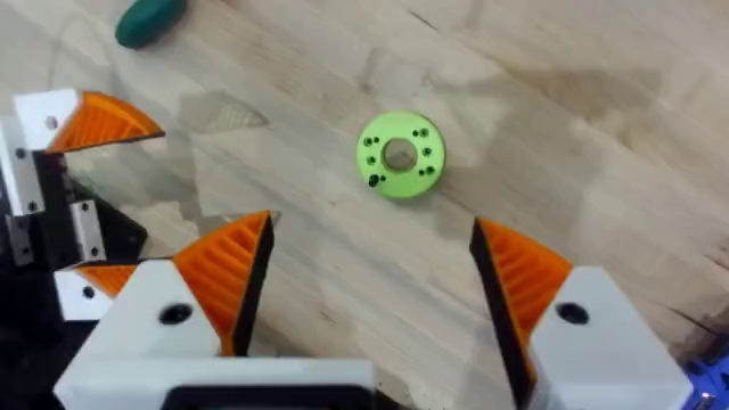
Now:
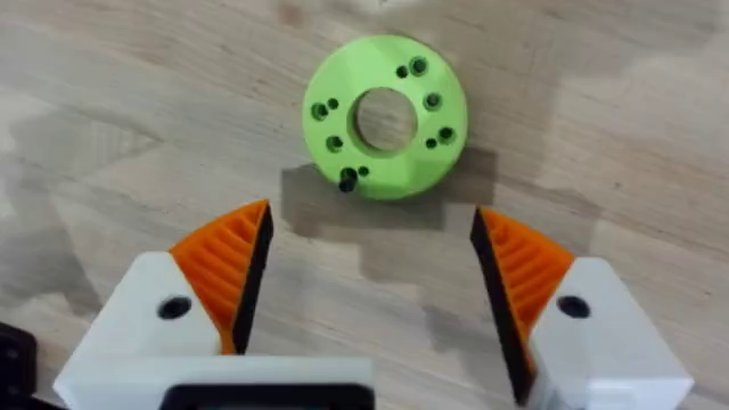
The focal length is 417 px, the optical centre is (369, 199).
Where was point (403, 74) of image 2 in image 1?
[416, 134]
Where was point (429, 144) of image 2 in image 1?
[420, 172]
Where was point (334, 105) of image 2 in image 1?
[376, 140]
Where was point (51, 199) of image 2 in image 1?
[194, 150]
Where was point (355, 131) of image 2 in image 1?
[383, 157]
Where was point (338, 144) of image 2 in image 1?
[373, 161]
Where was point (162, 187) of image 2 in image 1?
[264, 159]
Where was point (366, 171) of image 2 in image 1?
[384, 178]
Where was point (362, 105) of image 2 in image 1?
[390, 144]
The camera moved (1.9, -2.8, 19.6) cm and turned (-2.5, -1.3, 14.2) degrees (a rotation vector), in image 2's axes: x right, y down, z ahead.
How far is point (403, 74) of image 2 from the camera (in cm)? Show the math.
Match in image 1: (416, 134)
Lens distortion: small
Corrected for the turn = (416, 134) rotated by (2.5, 1.3, -14.2) degrees = (406, 104)
Parallax in y = 104 - 74 = 30 px
Pixels from centre = 104 - 199 = -95 px
Depth = (focal length * move down - pixels from centre * move ahead) / parallax = (417 * (-2.8) - (-95) * 19.6) / 30 = (-1167.6 - (-1862)) / 30 = 694.4 / 30 = 23.1 cm
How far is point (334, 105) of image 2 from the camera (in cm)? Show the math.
Match in image 1: (376, 140)
Lens distortion: small
Corrected for the turn = (376, 140) rotated by (2.5, 1.3, -14.2) degrees = (368, 120)
Parallax in x = 368 - 334 = 34 px
Pixels from centre = 368 - 369 = -1 px
Depth = (focal length * move right - pixels from centre * move ahead) / parallax = (417 * 1.9 - (-1) * 19.6) / 34 = (792.3 - (-19.6)) / 34 = 811.9 / 34 = 23.9 cm
